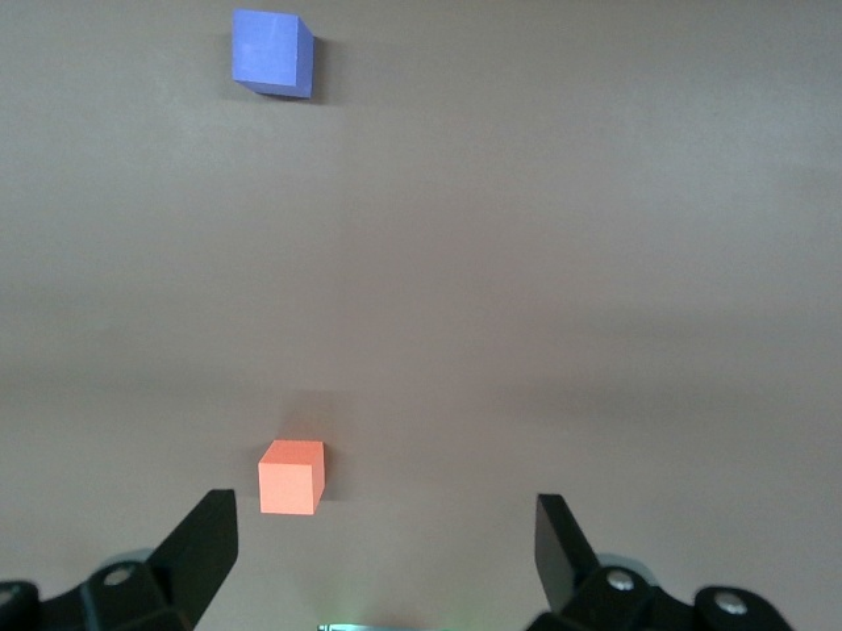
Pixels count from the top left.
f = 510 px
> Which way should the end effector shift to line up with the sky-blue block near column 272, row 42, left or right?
Left
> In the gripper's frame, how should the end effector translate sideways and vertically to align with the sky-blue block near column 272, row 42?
Left: 12.3 cm, up: 27.3 cm
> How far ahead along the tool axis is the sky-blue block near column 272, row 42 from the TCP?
32.9 cm
